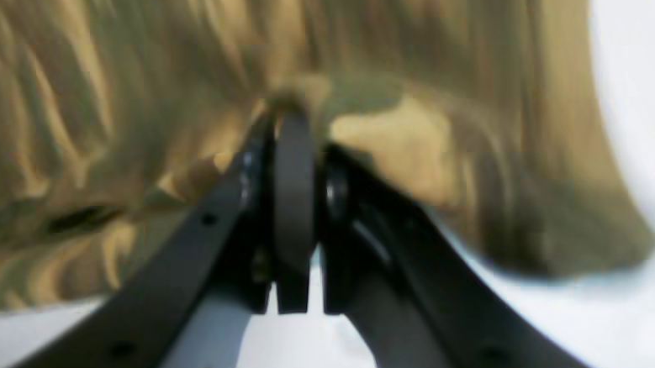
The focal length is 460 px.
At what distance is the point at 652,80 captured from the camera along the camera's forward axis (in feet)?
0.596

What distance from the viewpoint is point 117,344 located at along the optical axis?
5.6cm

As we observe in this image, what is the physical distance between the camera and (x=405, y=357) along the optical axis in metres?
0.072

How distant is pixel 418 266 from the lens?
73 mm

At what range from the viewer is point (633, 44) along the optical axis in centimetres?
18.2

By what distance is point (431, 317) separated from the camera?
6.3cm

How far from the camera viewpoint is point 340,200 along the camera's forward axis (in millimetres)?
93

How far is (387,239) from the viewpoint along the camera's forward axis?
8.0cm

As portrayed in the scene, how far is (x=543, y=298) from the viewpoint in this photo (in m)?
0.205

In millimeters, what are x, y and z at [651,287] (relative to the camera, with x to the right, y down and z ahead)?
(130, 42, 190)
